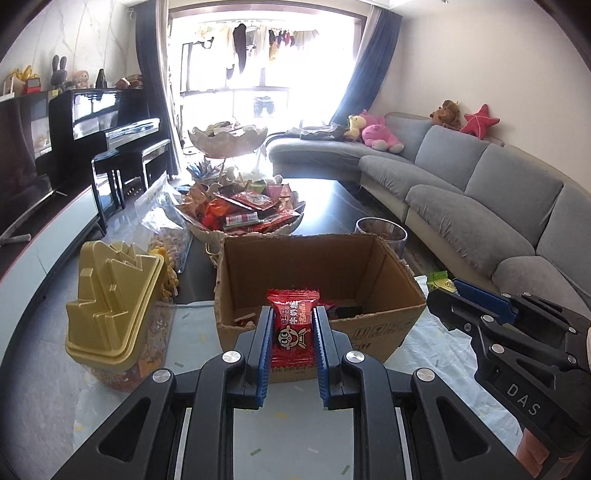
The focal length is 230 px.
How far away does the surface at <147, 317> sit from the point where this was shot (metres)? 0.252 metres
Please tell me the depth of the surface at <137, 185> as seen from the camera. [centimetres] 193.1 centimetres
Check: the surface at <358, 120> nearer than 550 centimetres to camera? yes
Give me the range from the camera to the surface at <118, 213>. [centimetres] 158.5 centimetres
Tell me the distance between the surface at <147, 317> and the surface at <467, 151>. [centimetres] 202.0 centimetres
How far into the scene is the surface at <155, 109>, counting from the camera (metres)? 1.888 metres
